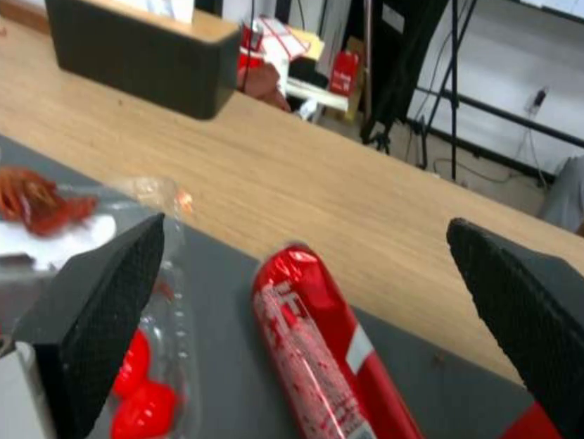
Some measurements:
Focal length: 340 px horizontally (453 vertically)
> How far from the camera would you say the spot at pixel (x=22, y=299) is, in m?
0.216 m.
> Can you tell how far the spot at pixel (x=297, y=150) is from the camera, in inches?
17.3 in.
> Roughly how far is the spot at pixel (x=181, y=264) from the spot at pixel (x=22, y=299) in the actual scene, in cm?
10.4 cm.
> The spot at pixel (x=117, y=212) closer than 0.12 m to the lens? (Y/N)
N.
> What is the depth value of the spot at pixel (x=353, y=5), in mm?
2276 mm.
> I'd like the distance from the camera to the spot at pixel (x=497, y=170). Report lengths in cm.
234.8 cm.
